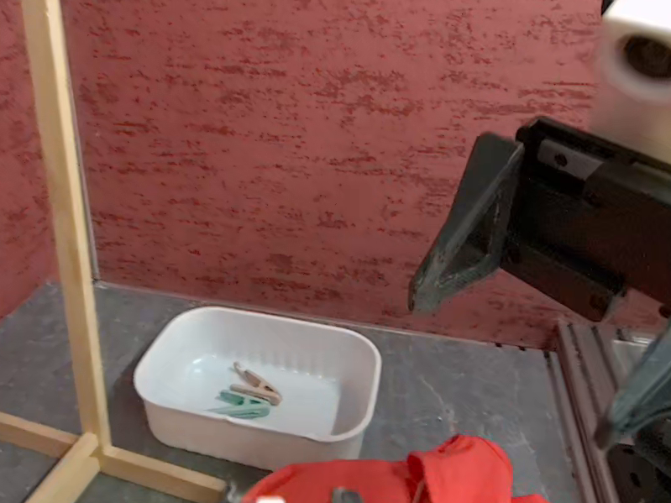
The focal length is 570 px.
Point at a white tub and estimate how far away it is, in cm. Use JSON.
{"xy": [317, 362], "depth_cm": 66.7}
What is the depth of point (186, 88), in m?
0.792
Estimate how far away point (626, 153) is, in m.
0.235
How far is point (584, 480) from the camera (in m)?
0.550
